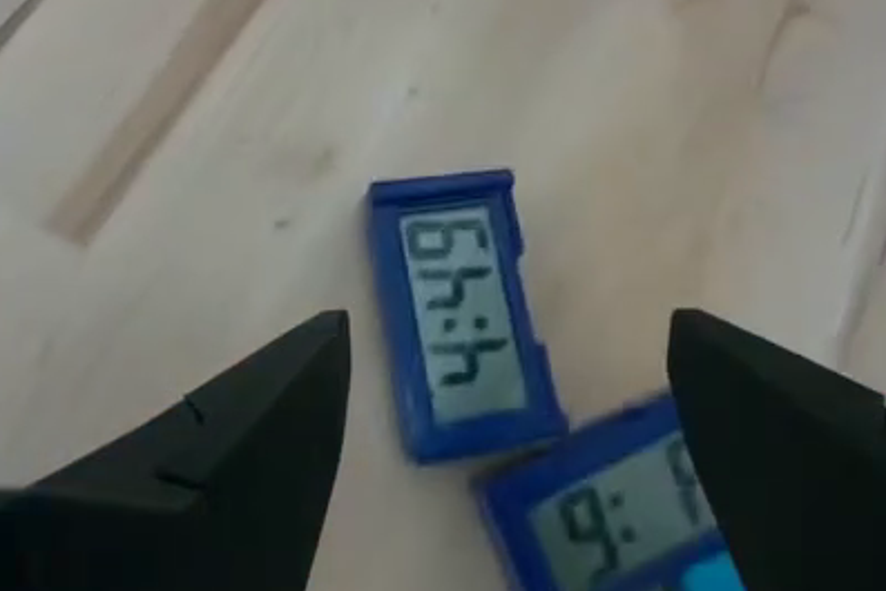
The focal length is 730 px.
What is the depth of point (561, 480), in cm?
15.6
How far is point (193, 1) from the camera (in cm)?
18.3
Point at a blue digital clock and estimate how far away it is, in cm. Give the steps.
Location: (476, 400)
Endpoints: (438, 176), (488, 453)
Size in the image = sqrt((488 - 438)^2 + (453 - 176)^2) = 281 px
True size: about 6.2 cm
Distance from the camera = focal length * true size / size in the image = 730 * 6.2 / 281 = 16.1 cm
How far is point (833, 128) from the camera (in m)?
0.215
